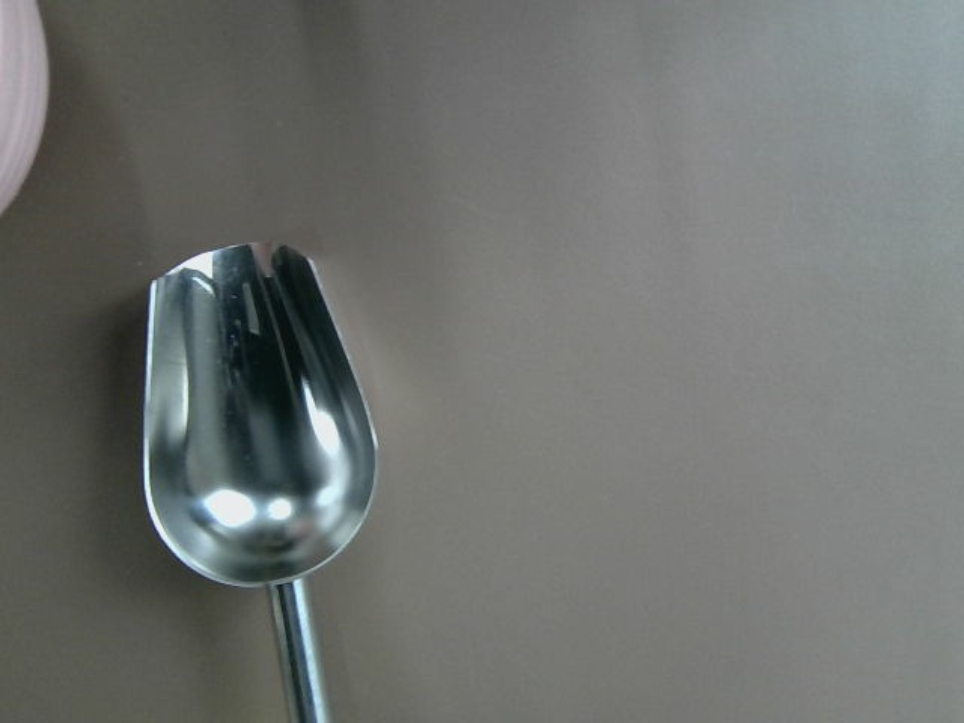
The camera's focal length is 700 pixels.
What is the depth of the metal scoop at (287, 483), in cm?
29.0
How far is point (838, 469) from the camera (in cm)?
35.7
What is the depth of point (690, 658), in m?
0.36
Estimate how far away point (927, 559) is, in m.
0.37
